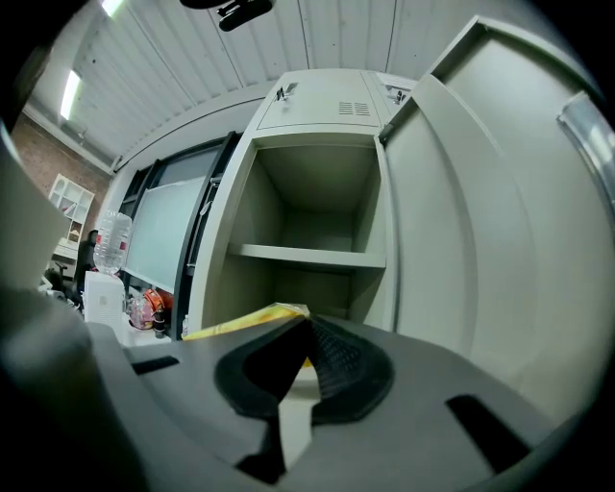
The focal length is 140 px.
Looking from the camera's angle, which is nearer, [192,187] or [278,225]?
[278,225]

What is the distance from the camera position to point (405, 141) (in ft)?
0.525

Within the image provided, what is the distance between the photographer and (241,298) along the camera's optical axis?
0.315m

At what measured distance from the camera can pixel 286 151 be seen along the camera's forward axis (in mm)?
306

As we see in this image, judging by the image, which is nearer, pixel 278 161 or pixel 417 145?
pixel 417 145

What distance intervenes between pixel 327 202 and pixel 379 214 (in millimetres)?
280

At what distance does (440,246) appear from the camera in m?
0.107

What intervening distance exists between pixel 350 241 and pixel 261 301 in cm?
39.9

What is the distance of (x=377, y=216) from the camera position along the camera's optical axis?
0.920 feet

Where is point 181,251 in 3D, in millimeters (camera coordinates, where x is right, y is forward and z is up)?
(-1030, 959, -57)

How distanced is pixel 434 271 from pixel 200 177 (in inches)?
73.42

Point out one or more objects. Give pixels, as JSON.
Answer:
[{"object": "packet", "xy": [240, 323]}]

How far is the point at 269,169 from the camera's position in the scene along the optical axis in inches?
14.84

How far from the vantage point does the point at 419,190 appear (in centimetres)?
13.8

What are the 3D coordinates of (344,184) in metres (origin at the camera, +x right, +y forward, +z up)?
(0.107, 0.401, 0.177)

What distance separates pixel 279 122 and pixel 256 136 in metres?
0.059

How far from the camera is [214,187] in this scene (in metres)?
1.139

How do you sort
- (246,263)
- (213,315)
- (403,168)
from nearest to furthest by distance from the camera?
(403,168)
(213,315)
(246,263)
